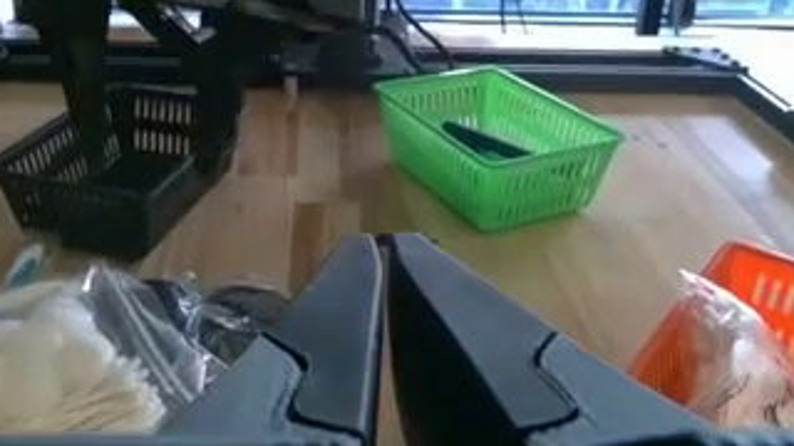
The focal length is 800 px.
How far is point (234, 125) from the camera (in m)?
0.362
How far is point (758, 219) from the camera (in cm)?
53.9
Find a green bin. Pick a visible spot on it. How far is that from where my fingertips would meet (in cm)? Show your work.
Where the fingertips would meet: at (393, 259), depth ≈ 10.9 cm
Green bin: at (507, 194), depth ≈ 50.5 cm
Forward = object depth - fingertip depth = 50.5 - 10.9 = 39.6 cm
Right of the fingertips ≈ 11.0 cm
Down from the fingertips ≈ 2.7 cm
Total distance = √(forward² + right² + down²) = √(39.6² + 11.0² + 2.7²) = 41.2 cm
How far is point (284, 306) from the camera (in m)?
0.428
